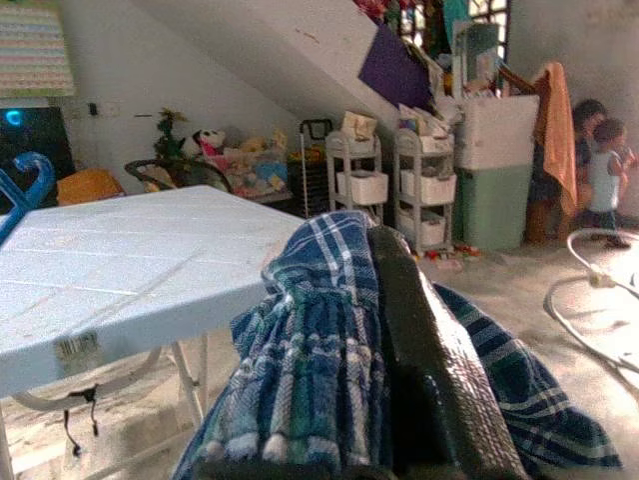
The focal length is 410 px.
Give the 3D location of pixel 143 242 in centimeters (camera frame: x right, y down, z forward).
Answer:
(-28.4, 1.0, 64.8)

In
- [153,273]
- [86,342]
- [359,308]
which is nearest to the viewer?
[359,308]

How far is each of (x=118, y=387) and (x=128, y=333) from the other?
82.8 cm

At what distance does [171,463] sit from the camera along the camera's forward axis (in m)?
1.112

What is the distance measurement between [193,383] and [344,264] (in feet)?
2.941

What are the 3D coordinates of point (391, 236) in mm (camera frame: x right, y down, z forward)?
(16, 0, 89)

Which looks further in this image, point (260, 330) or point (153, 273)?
point (153, 273)

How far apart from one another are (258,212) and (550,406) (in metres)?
0.737

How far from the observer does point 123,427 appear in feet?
4.096

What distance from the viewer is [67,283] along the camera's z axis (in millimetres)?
489

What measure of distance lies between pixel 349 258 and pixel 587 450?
6.0cm

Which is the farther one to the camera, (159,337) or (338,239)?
(159,337)

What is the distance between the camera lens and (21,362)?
364mm

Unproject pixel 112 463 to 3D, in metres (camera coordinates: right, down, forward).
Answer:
(-0.576, 0.627, 1.122)

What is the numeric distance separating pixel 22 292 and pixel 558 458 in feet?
1.809

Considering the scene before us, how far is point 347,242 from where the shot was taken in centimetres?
8.3

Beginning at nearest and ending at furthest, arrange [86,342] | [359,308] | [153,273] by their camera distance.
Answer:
1. [359,308]
2. [86,342]
3. [153,273]

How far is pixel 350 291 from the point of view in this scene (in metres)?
0.072

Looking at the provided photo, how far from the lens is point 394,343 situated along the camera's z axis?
0.064m

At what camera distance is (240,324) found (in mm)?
82

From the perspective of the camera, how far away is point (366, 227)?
88 millimetres

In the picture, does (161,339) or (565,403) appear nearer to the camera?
(565,403)

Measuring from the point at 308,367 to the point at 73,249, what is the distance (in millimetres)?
693
